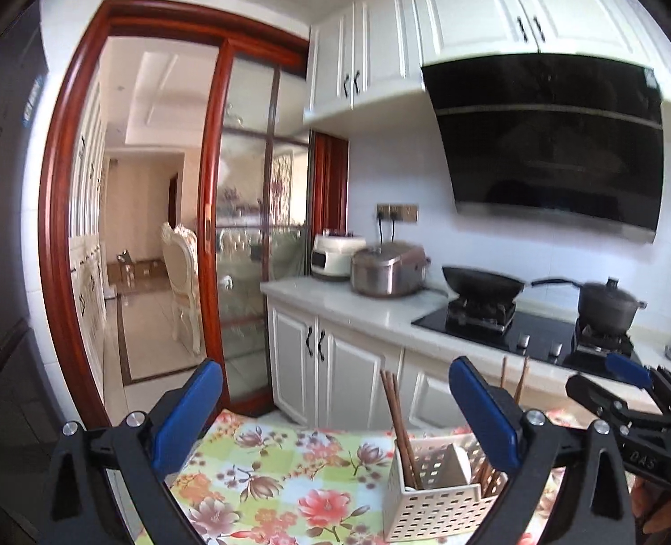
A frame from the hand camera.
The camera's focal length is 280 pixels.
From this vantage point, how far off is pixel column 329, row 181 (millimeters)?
about 1624 mm
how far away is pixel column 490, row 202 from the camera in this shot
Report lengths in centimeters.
about 94.8 cm
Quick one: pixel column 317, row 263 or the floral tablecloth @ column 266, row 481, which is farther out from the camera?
pixel column 317, row 263
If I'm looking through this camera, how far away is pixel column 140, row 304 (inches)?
about 127.9 in
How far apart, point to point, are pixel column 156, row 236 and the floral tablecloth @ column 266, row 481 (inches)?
about 229.6 in
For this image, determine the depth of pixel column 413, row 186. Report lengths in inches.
about 52.2 in
